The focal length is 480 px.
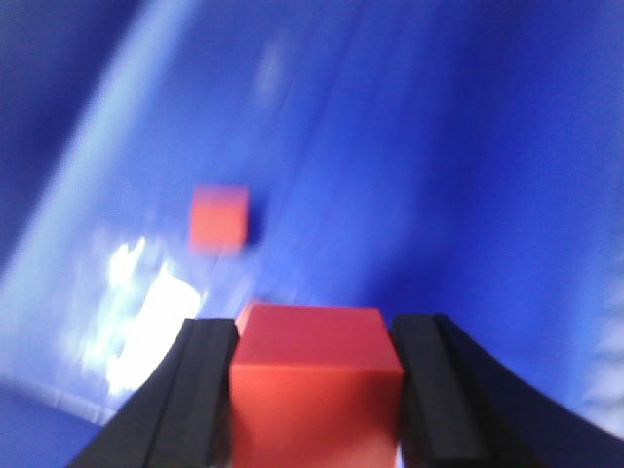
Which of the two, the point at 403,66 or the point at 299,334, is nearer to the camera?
the point at 299,334

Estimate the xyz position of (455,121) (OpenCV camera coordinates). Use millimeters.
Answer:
(117, -78, 394)

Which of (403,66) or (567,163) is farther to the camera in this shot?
(403,66)

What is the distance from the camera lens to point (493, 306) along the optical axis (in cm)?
26.6

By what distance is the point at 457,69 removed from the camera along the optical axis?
40.5 cm

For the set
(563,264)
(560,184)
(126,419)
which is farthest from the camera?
(560,184)

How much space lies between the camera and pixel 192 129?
1.237ft

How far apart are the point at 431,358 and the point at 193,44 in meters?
0.36

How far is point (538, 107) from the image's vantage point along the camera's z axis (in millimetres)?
303

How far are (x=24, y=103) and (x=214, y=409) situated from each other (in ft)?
1.08

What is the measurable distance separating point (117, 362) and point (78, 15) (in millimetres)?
252

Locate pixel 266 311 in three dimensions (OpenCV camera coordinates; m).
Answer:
(-0.011, 0.023, 0.121)

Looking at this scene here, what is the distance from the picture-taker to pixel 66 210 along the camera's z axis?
35.6 centimetres

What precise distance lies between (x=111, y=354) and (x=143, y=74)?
0.697 ft

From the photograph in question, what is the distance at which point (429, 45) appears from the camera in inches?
16.06

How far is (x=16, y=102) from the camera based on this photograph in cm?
32.8

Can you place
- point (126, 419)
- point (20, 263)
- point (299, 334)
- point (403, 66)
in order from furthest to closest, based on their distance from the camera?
point (403, 66)
point (20, 263)
point (299, 334)
point (126, 419)

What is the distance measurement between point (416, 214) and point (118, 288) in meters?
0.23

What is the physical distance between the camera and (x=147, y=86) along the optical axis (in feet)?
1.25

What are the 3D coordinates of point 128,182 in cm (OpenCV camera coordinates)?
(-13.7, -2.6, 36.4)

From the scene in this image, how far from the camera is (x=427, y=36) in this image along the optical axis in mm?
410

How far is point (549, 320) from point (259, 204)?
0.701ft
